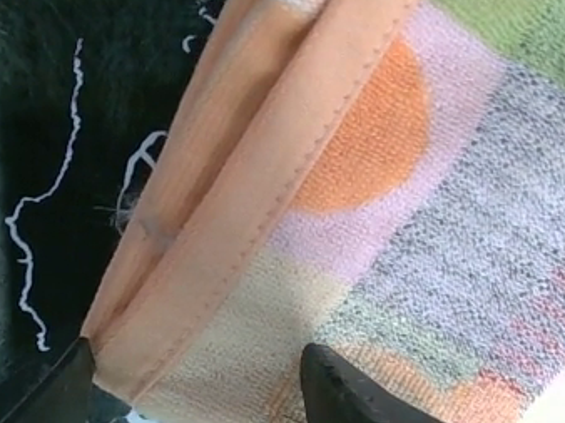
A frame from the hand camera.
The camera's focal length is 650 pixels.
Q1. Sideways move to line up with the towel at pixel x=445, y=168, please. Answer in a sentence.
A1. It comes to 5.5 cm to the right.

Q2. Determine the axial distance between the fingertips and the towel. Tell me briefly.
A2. 2.8 cm ahead.

